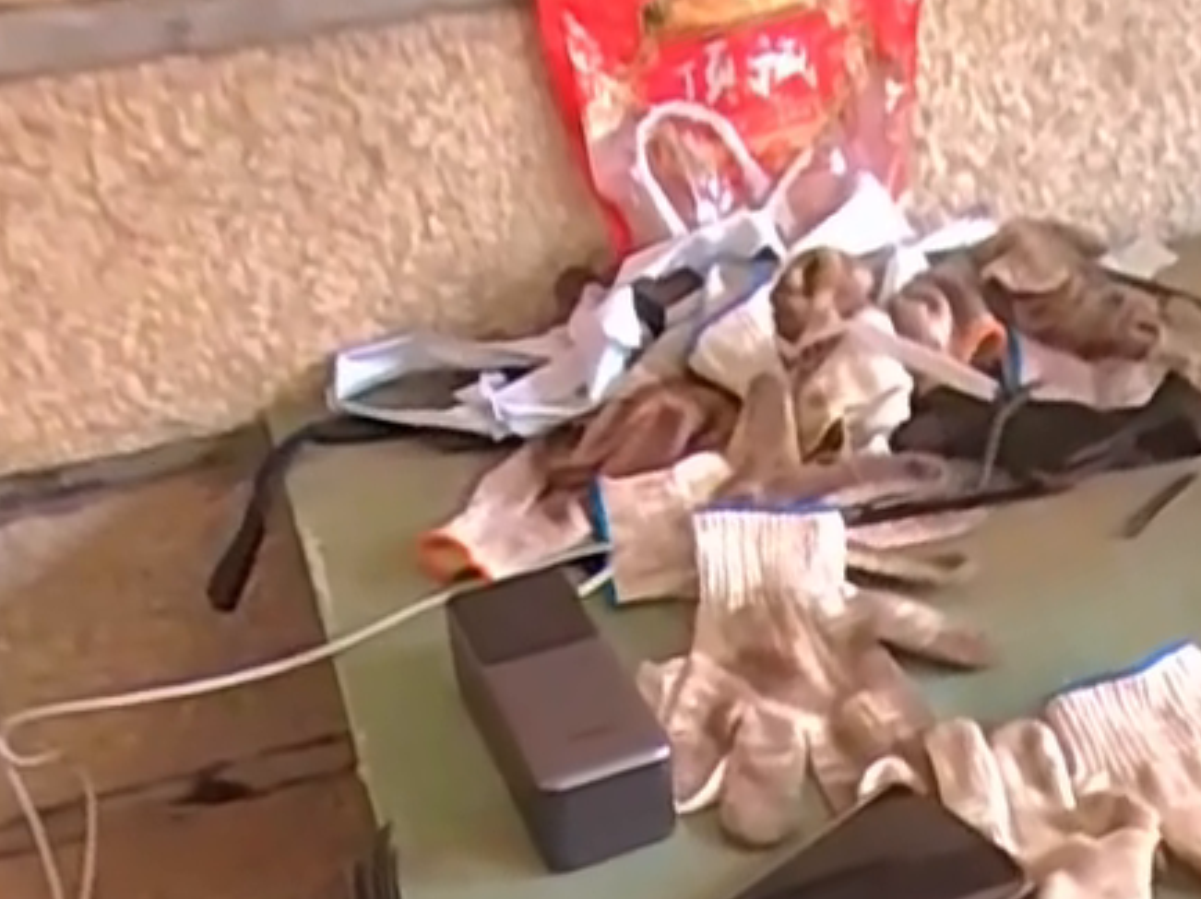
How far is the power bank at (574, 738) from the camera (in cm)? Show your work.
Opposite edges: (495, 581), (630, 850)
Actual size ≈ 12.0 cm
Size in pixels = √((630 − 495)² + (850 − 581)²) = 301 px
Focal length ≈ 1630 px
Depth = focal length × actual size ÷ size in pixels = 1630 × 12.0 ÷ 301 = 65.0 cm
